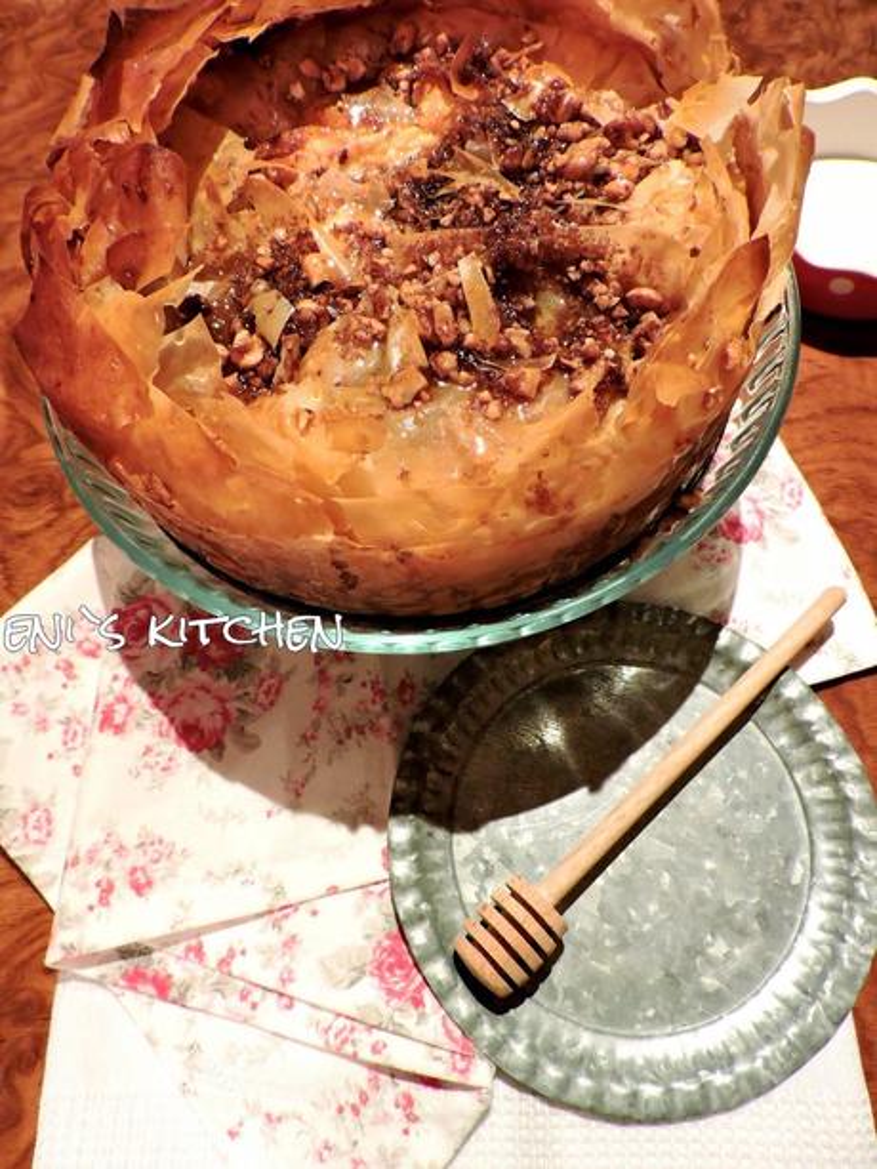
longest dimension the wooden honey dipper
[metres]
0.157 m
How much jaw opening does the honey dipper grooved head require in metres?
0.025 m
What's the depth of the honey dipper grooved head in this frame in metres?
0.480 m
